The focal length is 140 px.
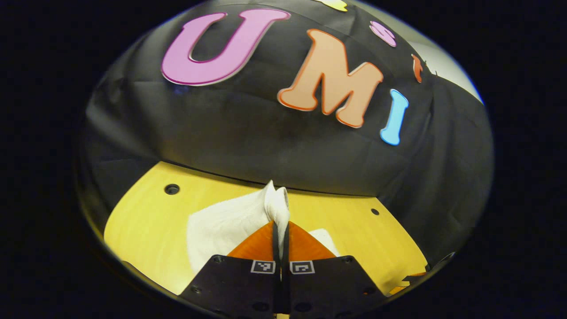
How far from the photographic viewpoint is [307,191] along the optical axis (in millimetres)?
564

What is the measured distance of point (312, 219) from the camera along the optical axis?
0.424m

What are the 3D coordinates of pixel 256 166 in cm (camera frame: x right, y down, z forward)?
(-8.7, 1.9, 44.2)

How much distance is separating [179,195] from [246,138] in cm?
29.3

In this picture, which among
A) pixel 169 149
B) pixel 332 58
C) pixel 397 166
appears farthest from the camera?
pixel 397 166

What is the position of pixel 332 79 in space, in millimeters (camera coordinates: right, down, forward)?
(128, -245, 300)

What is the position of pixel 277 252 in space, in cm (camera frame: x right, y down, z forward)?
(-0.4, 7.3, 8.1)

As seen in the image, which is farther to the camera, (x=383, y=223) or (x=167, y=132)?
(x=383, y=223)

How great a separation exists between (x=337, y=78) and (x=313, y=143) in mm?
231

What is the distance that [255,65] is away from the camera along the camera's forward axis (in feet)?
0.826

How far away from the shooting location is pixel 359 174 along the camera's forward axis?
54.0 centimetres

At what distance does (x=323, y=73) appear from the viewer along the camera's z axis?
287mm

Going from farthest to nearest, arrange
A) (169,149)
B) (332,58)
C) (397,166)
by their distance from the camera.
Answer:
(397,166), (169,149), (332,58)

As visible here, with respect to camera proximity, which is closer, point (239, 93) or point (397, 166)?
point (239, 93)

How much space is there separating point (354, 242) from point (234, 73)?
63.7 centimetres

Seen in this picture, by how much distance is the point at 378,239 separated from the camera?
14.39 inches

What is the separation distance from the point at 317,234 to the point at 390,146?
1.661 ft

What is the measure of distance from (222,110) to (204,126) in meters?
0.072

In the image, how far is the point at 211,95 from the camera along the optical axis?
276 millimetres

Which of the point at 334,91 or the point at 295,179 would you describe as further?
the point at 295,179

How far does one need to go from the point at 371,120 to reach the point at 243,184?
52.6 cm

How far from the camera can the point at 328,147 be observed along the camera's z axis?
0.435m

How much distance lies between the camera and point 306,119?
367 mm
